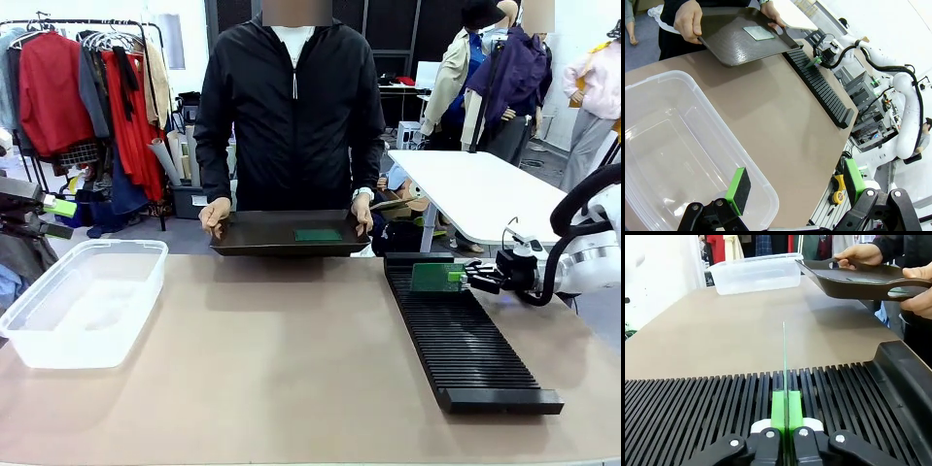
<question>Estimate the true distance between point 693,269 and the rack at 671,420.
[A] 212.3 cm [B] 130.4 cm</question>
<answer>[A]</answer>
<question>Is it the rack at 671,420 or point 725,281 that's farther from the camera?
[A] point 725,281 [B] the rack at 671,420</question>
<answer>[A]</answer>
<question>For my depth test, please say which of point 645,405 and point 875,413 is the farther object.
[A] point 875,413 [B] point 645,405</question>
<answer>[B]</answer>
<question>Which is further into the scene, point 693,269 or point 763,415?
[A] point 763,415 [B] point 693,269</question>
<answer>[B]</answer>
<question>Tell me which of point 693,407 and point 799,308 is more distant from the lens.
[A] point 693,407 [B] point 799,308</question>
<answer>[B]</answer>
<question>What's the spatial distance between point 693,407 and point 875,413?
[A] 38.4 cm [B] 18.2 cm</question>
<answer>[B]</answer>
